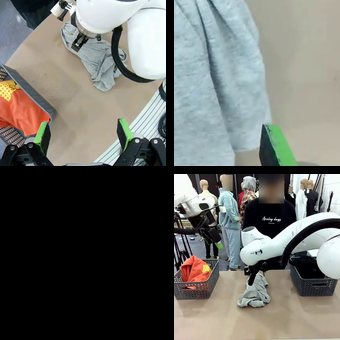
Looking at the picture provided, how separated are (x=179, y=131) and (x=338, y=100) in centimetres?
15.4

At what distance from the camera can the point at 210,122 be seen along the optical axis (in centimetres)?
16.5

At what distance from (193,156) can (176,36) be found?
75mm

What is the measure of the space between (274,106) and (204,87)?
0.095 m

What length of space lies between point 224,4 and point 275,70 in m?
0.092

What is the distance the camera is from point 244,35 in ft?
0.532

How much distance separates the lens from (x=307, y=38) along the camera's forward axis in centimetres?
23.4

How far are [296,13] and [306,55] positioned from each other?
3.4 centimetres

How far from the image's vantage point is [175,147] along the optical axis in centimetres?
16.7

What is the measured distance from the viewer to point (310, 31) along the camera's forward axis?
0.233 m

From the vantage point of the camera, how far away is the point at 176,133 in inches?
6.43

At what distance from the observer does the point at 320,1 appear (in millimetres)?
230

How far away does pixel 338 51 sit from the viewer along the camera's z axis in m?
0.249

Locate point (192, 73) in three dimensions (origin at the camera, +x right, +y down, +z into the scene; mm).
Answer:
(-33, -5, 151)

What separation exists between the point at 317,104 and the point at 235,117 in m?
0.097

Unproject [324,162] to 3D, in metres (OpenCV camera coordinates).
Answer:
(0.068, 0.076, 0.279)

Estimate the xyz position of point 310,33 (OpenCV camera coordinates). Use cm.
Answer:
(4.4, -3.8, 23.4)

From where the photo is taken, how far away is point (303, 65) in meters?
0.239
